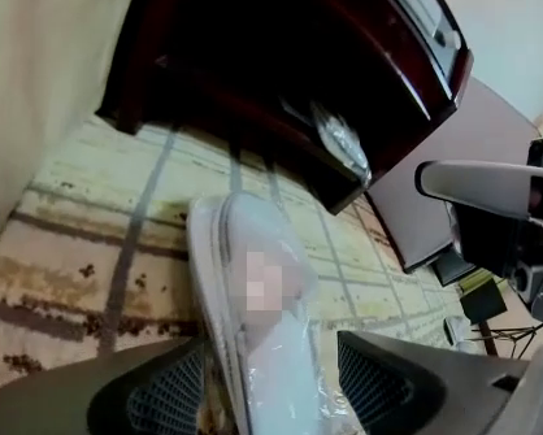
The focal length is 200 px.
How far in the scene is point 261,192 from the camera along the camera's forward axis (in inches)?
14.34

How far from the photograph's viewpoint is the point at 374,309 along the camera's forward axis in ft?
1.126

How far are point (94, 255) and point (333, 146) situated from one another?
36.2 cm

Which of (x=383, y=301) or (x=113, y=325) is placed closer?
(x=113, y=325)

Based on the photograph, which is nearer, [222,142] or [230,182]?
[230,182]

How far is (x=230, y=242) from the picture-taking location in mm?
137

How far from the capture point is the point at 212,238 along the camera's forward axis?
13.5cm

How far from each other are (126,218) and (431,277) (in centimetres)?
121.4

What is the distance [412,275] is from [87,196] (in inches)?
34.80

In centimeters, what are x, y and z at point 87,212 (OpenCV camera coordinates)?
(-19.3, -1.0, 16.4)

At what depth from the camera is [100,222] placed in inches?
6.58

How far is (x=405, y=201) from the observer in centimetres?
64.8

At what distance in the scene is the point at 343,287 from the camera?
1.075 feet

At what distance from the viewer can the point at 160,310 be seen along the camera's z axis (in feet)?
0.503

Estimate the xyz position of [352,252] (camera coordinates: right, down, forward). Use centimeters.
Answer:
(18.9, 7.9, 43.3)

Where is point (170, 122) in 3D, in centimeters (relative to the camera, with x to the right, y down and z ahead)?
(-19.1, -18.6, 34.1)

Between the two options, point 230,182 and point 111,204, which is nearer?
point 111,204

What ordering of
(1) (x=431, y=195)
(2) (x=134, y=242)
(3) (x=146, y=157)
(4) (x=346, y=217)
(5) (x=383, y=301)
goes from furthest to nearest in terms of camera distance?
(4) (x=346, y=217)
(5) (x=383, y=301)
(3) (x=146, y=157)
(2) (x=134, y=242)
(1) (x=431, y=195)

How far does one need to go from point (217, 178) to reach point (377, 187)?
717 millimetres

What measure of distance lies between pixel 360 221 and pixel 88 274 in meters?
0.641

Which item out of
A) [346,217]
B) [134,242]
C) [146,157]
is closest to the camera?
[134,242]

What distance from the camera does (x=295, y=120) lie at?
38.4cm

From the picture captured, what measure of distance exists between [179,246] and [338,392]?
268mm
